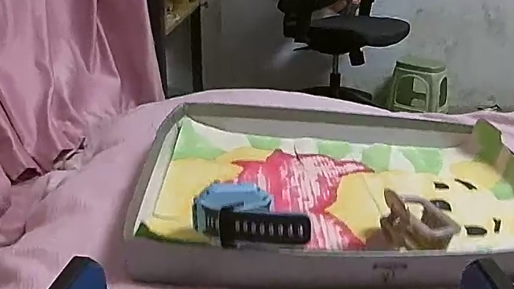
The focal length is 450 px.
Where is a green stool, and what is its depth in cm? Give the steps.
Position in the image: (418, 87)
Endpoints: (389, 84), (447, 84)
Span in pixels = 447 - 389 = 58 px
True span: about 28.9 cm
Depth = focal length * true span / span in pixels = 450 * 28.9 / 58 = 224.2 cm
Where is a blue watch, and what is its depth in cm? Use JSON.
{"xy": [231, 213], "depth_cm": 24.3}
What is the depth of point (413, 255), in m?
0.264
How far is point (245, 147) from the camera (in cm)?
45.9
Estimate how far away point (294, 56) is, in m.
2.261
